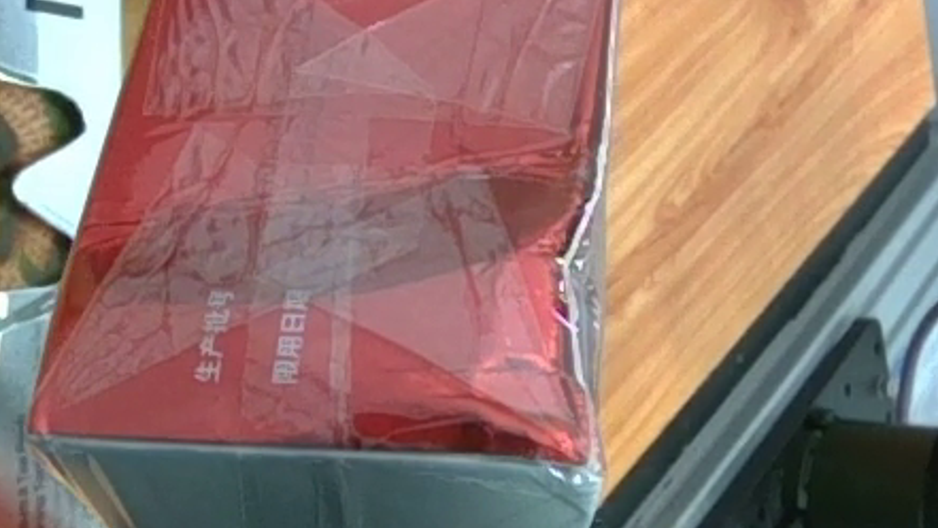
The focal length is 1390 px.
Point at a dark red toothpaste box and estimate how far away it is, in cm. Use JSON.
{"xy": [322, 348], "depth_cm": 8.5}
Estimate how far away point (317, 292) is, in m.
0.087
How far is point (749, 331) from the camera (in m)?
0.593
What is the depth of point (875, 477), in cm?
56.8
